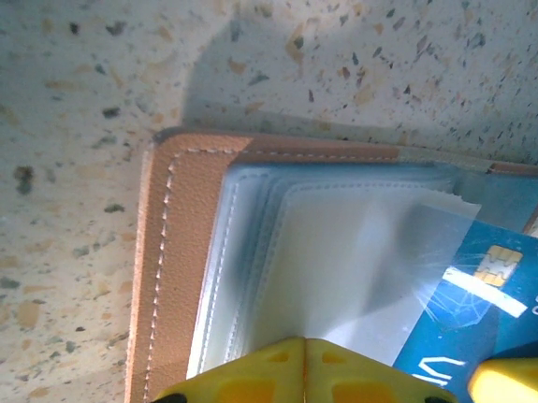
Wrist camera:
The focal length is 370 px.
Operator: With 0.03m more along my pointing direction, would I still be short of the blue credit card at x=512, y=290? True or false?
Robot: False.
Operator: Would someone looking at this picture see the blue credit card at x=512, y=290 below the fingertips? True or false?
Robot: False.
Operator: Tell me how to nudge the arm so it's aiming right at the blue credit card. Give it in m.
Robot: 0.057 to the right, 0.011 up
